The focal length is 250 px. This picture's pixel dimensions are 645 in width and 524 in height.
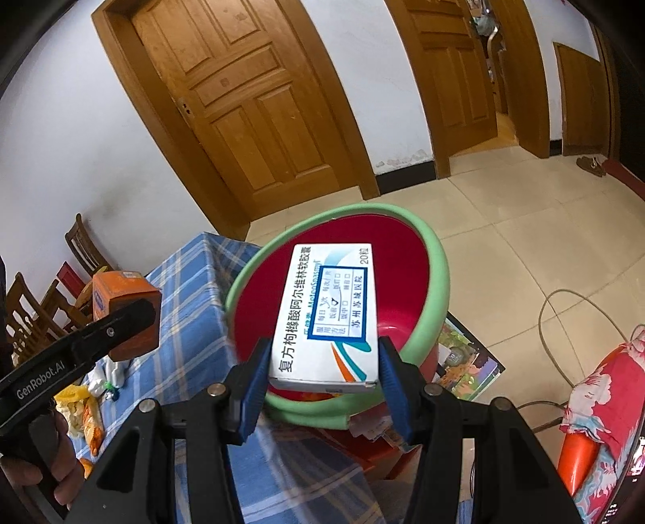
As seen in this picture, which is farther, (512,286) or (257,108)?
(257,108)

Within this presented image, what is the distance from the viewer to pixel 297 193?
4.987ft

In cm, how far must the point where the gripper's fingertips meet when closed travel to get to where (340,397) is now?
6.4

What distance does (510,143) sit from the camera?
1.24 metres

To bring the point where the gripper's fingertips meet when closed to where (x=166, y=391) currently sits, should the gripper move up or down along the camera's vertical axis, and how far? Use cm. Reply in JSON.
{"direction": "down", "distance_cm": 7.6}

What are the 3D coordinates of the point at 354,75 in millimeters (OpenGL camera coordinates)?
(141, 929, -835)

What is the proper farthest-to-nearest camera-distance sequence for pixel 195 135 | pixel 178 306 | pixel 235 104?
pixel 195 135
pixel 235 104
pixel 178 306

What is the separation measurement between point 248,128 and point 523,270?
1527 mm

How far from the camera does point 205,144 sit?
123.5cm

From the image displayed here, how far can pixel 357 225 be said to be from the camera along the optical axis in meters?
0.31

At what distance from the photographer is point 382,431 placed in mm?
341

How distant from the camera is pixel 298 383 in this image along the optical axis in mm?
101

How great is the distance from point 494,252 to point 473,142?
3.678 ft

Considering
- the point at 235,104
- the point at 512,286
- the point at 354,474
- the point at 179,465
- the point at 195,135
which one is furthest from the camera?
the point at 195,135

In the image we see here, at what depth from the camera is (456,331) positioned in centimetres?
40.3

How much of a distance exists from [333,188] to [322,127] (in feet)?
1.33

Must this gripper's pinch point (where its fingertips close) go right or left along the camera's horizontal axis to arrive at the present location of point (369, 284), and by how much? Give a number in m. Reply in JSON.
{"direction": "right", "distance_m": 0.023}

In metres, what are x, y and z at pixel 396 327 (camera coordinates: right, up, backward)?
(0.133, -0.086, -0.430)

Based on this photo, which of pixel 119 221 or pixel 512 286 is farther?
pixel 119 221

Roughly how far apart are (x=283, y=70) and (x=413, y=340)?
1.42 m

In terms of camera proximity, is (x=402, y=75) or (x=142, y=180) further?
(x=142, y=180)

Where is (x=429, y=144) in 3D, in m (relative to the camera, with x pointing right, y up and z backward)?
(0.566, 0.720, -1.081)

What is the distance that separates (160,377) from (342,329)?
226mm

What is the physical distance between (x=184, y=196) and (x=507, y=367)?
167.7cm

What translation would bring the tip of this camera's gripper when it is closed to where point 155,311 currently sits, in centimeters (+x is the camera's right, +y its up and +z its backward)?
(-11.1, 1.6, -0.6)

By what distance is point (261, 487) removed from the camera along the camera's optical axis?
11.3 cm

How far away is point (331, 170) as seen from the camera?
1.40m
